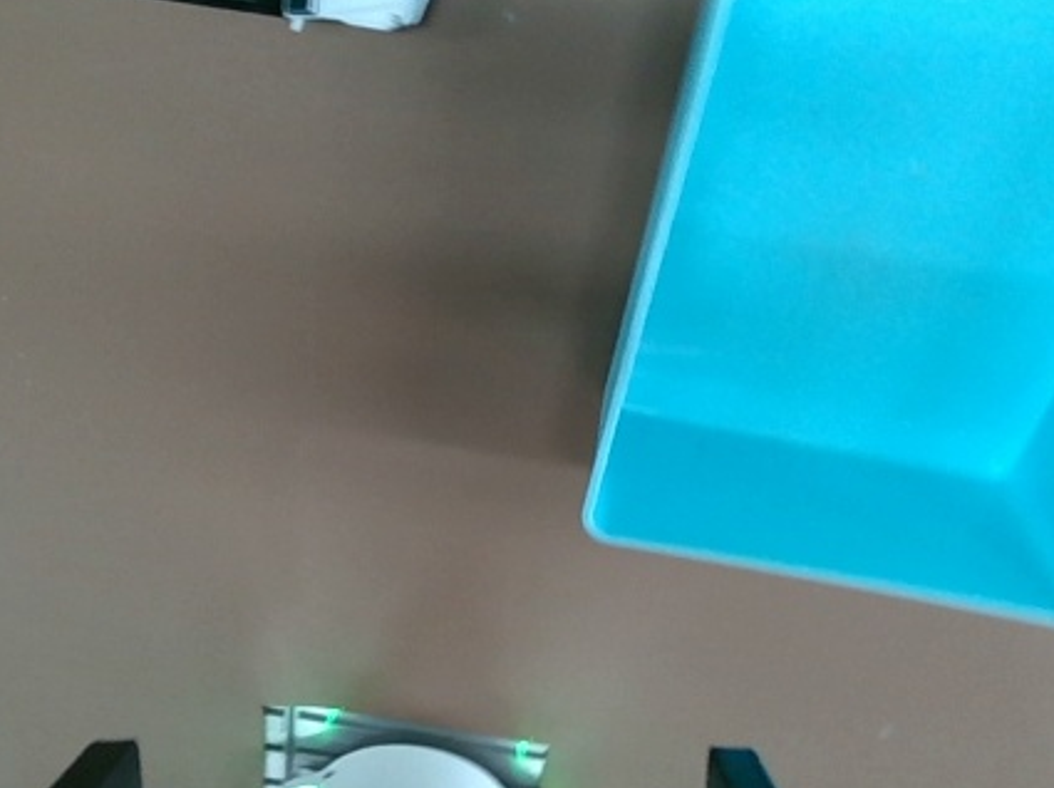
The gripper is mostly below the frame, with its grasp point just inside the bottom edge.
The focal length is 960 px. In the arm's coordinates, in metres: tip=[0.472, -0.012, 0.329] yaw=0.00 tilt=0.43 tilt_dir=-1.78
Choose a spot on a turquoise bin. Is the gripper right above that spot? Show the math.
Turquoise bin: pixel (956, 318)
Going straight down, the gripper lands at: (531, 190)
Offset right in the image ~ 0.205 m
Offset up in the image ~ -0.057 m
Image right, in the arm's axes = (cos(yaw), sin(yaw)) = (cos(0.00), sin(0.00)) = (1.000, 0.000)
Image up, in the arm's axes = (-sin(yaw), cos(yaw)) = (0.000, 1.000)
Move = offset right * image right + offset up * image up = 0.205 * (1.000, 0.000) + (-0.057) * (0.000, 1.000) = (0.205, -0.057) m
Target = tip + move = (0.472, -0.012) + (0.205, -0.057) = (0.677, -0.069) m
Distance to move = sqrt(0.205**2 + (-0.057)**2) = 0.213 m
Lined up (within 0.02 m)? 0.213 >= 0.02, so no
